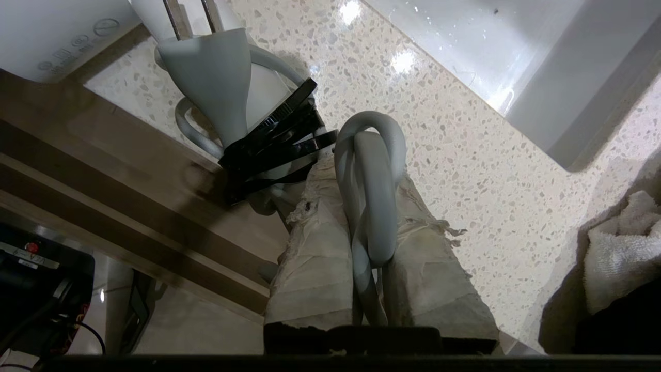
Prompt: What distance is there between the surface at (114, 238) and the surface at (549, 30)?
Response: 74.4 cm

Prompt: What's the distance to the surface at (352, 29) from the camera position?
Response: 19.8 cm

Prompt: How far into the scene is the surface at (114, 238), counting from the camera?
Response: 61.3 cm

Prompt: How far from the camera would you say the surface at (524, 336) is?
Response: 27.7 cm

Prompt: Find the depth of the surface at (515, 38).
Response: 36.0 cm

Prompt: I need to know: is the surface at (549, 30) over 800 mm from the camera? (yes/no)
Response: no

